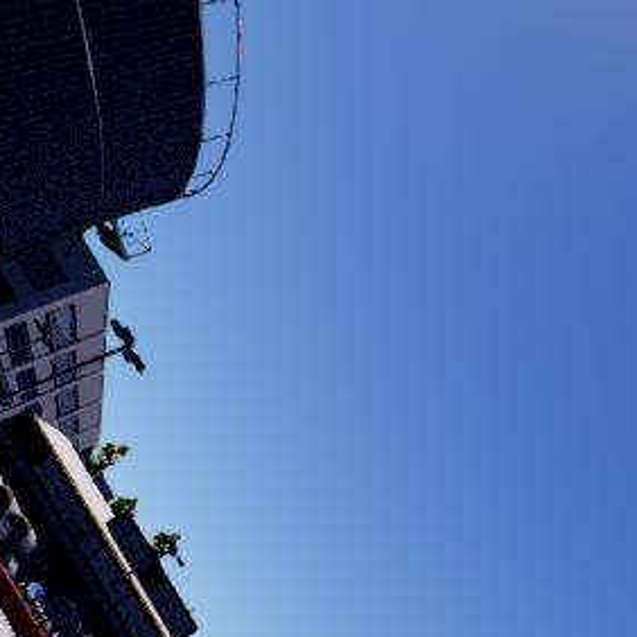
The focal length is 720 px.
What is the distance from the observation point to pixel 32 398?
200ft

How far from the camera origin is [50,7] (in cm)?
1820

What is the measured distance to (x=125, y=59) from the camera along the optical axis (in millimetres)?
19788

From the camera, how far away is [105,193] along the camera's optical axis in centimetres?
2290

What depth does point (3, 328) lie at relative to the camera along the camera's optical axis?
158ft

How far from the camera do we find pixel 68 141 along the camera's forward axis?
66.8ft

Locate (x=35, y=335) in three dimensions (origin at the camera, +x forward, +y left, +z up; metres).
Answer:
(51.51, 19.04, -1.83)

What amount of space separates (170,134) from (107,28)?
3600mm

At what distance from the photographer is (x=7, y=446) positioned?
52.8 meters

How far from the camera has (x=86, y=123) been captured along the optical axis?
20271 millimetres

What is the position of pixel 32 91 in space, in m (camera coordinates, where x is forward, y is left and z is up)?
(18.88, 6.53, 4.92)

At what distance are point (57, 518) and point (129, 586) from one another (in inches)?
277

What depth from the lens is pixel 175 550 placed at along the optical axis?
42.8 m

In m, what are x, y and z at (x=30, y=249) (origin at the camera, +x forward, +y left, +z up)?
(25.15, 9.19, 1.84)
